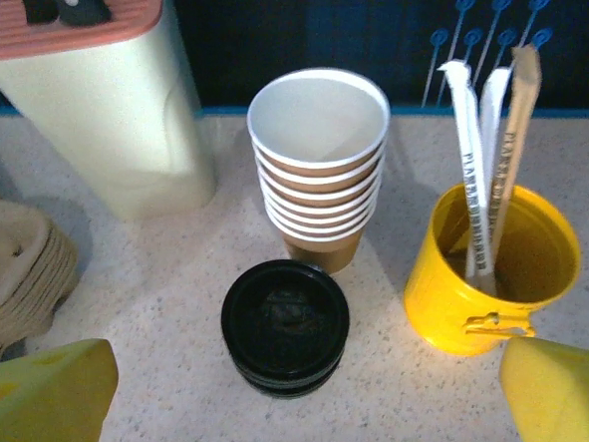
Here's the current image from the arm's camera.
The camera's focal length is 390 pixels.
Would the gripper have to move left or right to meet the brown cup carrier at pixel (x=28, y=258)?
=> left
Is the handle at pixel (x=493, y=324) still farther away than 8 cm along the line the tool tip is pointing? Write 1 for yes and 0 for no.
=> 1
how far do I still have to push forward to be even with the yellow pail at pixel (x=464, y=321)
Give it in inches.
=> 5.4
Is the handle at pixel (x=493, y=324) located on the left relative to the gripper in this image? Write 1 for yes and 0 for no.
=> 0
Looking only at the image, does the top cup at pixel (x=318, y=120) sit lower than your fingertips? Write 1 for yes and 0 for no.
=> 0
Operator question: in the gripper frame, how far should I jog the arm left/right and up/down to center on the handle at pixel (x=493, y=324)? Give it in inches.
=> right: 4.8, then down: 4.0
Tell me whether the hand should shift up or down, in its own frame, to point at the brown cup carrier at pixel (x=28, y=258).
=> down
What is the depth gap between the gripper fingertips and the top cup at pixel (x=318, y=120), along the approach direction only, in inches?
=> 8.6
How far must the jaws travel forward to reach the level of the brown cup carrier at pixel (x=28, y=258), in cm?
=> 17.6
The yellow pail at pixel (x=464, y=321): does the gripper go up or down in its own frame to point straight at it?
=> down
